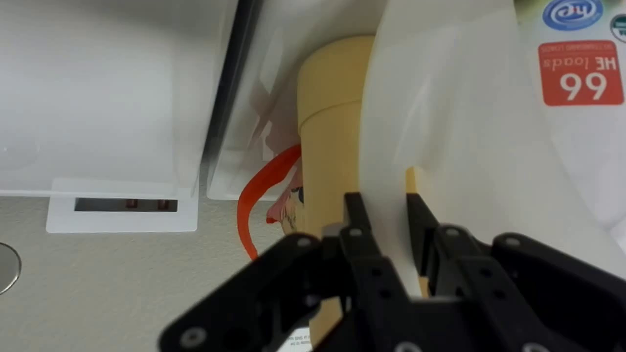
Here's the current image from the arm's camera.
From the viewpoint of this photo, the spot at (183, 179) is 53.7 cm away.
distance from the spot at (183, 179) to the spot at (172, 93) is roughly 26.4 cm
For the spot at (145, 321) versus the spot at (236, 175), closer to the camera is the spot at (236, 175).
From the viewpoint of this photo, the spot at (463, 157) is 18.8 cm away.
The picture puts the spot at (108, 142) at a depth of 38.9 cm.
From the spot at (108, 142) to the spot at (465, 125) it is 36.3 cm.
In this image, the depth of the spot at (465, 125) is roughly 18.8 cm.
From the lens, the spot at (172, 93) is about 29.6 cm away.
